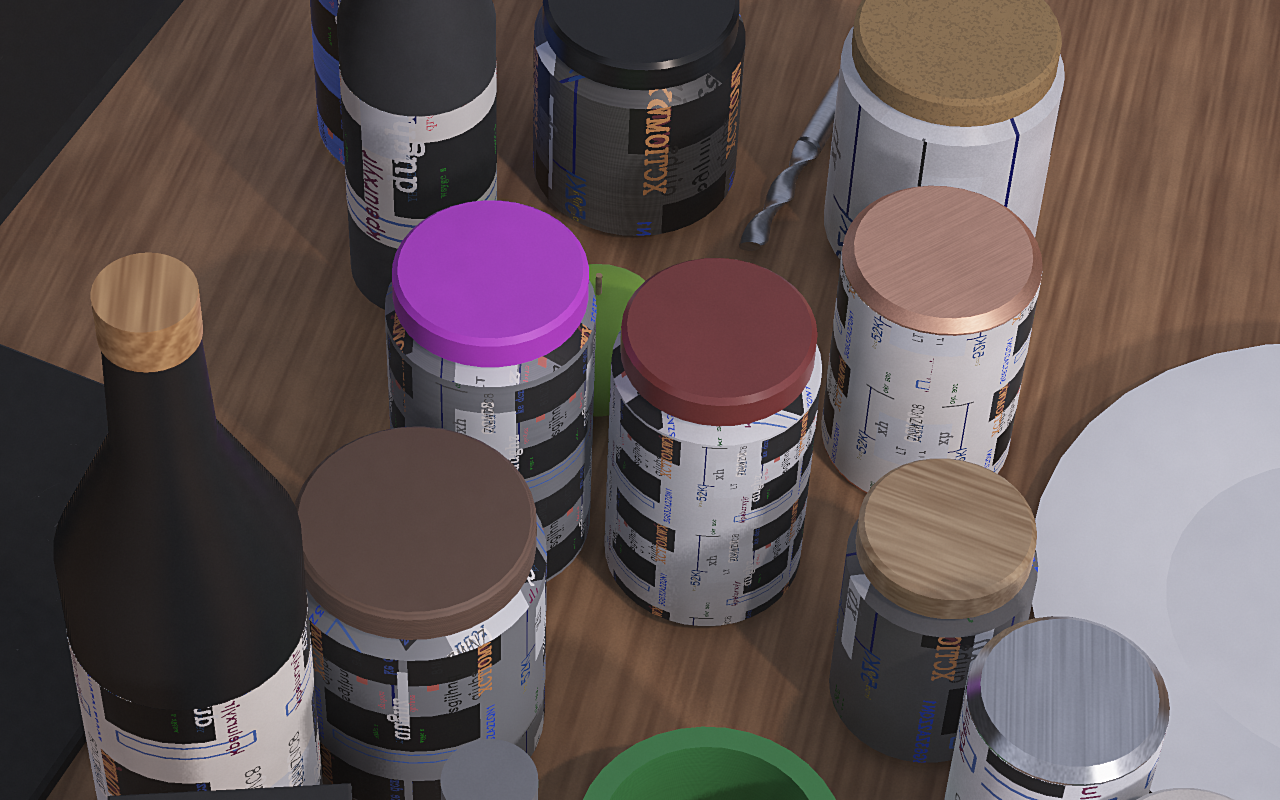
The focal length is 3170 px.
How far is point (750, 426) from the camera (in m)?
1.100
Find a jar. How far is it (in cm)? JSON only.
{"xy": [501, 350], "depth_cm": 108.5}
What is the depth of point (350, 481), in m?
1.074
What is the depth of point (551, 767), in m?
1.146
